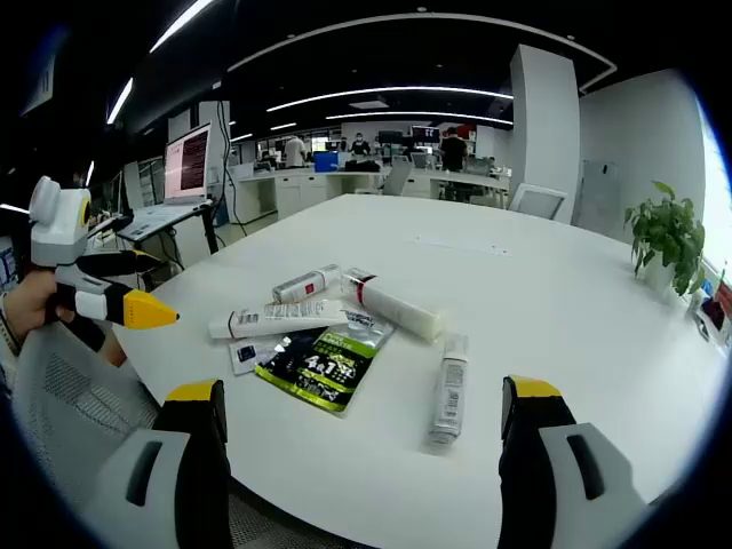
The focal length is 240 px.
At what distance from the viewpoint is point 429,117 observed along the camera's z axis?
16.288 feet

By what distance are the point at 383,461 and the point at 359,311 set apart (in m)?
0.214

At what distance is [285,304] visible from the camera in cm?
32.0

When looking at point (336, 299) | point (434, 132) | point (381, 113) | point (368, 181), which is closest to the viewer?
point (336, 299)

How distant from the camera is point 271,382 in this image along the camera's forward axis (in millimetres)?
230

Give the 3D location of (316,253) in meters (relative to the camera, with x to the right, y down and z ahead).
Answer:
(-0.104, -0.049, 0.536)

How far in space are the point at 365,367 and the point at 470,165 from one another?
4030 millimetres

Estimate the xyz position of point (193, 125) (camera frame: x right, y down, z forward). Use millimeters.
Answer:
(-569, -505, 549)

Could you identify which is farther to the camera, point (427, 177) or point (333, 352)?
point (427, 177)

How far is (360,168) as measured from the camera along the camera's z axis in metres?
2.531

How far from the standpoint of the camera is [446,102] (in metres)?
4.533

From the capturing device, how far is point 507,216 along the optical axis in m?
0.853

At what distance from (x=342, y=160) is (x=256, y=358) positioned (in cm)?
299.0

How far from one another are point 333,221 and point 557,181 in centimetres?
269.0

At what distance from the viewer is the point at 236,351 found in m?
0.264

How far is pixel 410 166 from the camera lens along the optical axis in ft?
6.388

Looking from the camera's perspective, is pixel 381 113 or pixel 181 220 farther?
pixel 381 113
